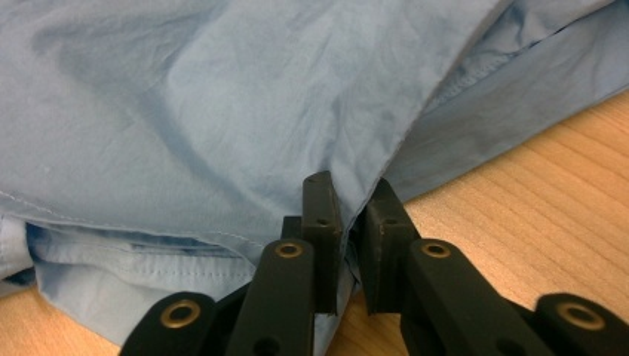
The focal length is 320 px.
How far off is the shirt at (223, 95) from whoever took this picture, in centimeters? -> 11.8 cm
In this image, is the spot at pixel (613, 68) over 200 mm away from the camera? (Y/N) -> N
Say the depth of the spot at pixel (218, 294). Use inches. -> 3.5 in
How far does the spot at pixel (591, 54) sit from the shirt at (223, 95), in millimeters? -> 119 mm
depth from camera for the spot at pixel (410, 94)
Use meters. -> 0.088 m
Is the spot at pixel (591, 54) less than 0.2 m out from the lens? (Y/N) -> Y
